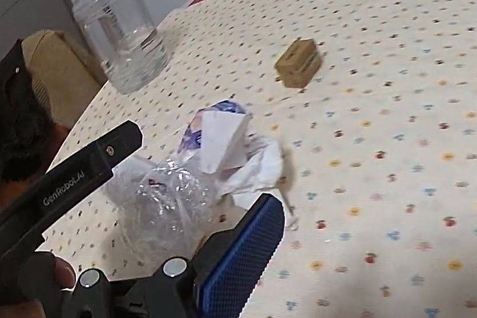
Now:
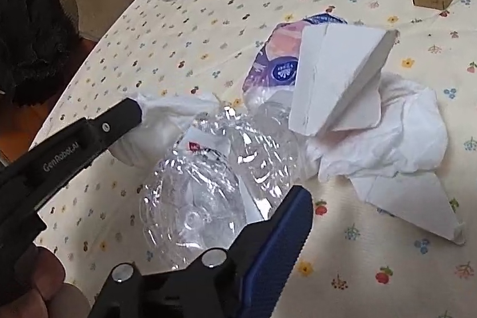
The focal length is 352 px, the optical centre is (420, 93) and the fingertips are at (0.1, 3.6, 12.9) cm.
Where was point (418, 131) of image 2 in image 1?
[268, 166]
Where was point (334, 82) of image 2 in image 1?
[221, 144]
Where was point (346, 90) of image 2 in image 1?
[227, 147]
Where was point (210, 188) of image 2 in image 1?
[161, 206]
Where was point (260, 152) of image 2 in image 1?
[189, 184]
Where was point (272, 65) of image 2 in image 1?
[194, 136]
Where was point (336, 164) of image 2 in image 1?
[224, 188]
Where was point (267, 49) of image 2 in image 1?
[191, 126]
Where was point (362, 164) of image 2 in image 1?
[235, 186]
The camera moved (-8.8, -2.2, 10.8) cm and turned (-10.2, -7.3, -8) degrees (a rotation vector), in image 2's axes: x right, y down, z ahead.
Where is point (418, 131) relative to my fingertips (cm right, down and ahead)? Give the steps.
In image 1: (268, 166)
Lens distortion: too large to triangulate
Depth ≈ 15.8 cm
Right of the camera = (x - centre x) · depth / focal length = (418 - 420) · 15.8 / 352 = -0.1 cm
Down from the camera = (y - centre y) · depth / focal length = (131 - 93) · 15.8 / 352 = 1.7 cm
From the fingertips = (right, down, depth) - fingertips = (-0.1, 1.7, 15.8) - (0.1, 3.6, 12.9) = (-0.2, -1.9, 2.9) cm
Would the fingertips close on that exact spot? no
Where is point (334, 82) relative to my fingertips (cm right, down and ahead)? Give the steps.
In image 1: (221, 144)
Lens distortion: too large to triangulate
Depth ≈ 14.1 cm
Right of the camera = (x - centre x) · depth / focal length = (334 - 420) · 14.1 / 352 = -3.4 cm
Down from the camera = (y - centre y) · depth / focal length = (82 - 93) · 14.1 / 352 = -0.4 cm
From the fingertips = (right, down, depth) - fingertips = (-3.4, -0.4, 14.1) - (0.1, 3.6, 12.9) = (-3.5, -4.0, 1.2) cm
Would the fingertips close on that exact spot? no
